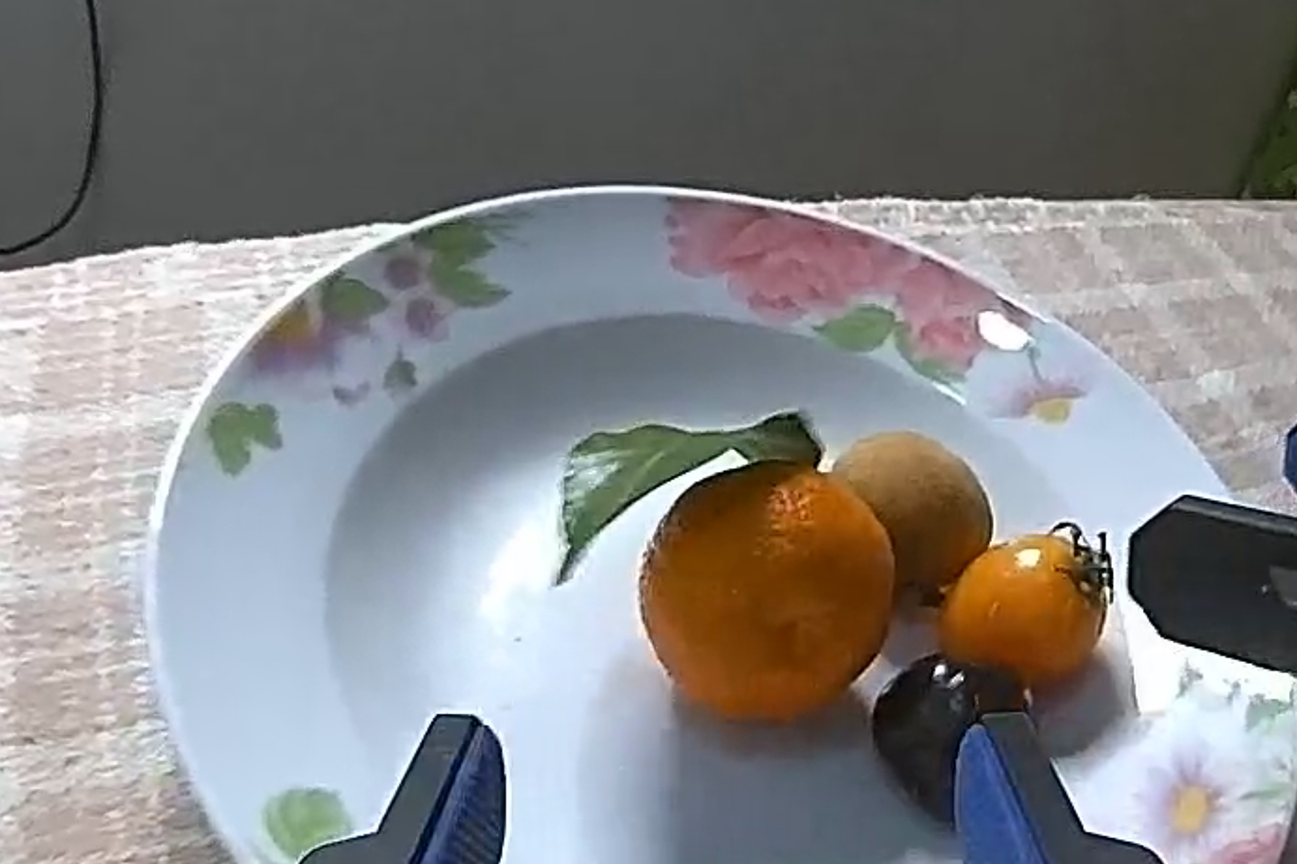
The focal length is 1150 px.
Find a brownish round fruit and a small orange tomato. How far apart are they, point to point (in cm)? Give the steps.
Brownish round fruit: at (924, 505), depth: about 18.5 cm
Small orange tomato: at (1022, 608), depth: about 17.2 cm
Offset across the image: about 2.0 cm
Depth offset = 18.5 - 17.2 = 1.3 cm
Straight-line distance = sqrt(offset across the image^2 + depth offset^2) = sqrt(2.0^2 + 1.3^2) = 2.4 cm
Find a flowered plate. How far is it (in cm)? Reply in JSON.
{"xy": [306, 495], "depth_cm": 16.5}
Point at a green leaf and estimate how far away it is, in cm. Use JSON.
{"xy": [653, 467], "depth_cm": 15.6}
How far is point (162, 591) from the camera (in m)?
0.135
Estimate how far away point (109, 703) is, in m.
0.156
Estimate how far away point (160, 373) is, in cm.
20.8
